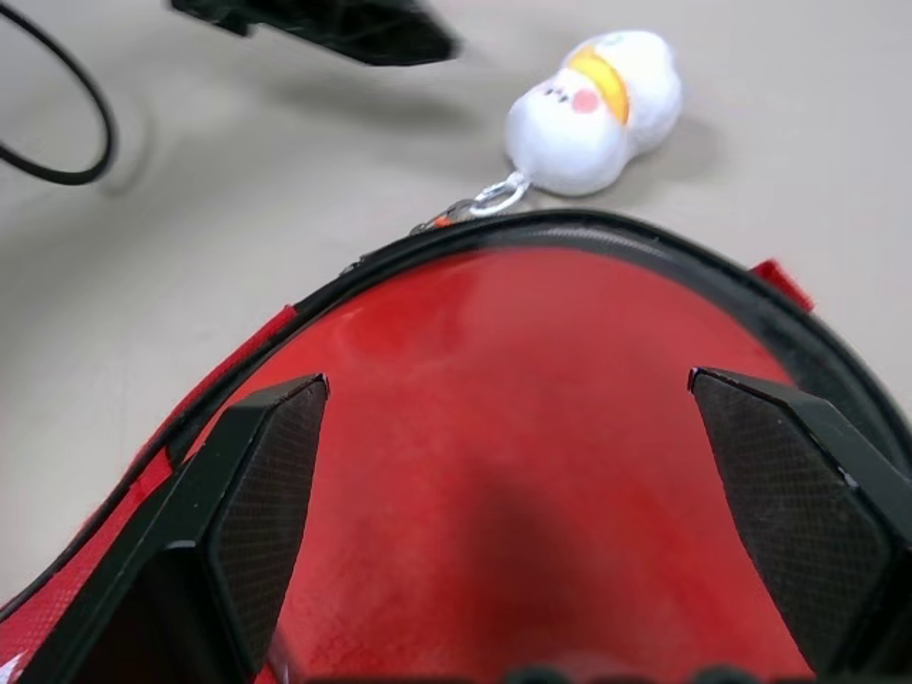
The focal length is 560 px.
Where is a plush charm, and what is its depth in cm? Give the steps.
Pixel: (609, 106)
Edge pixels: (524, 179), (670, 49)
Apparent size = sqrt((670 - 524)^2 + (179 - 49)^2) = 195 px
Physical size ≈ 7.4 cm
Depth = focal length * physical size / apparent size = 560 * 7.4 / 195 = 21.3 cm
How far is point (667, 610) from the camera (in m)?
0.103
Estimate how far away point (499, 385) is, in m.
0.149
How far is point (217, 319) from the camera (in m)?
0.193
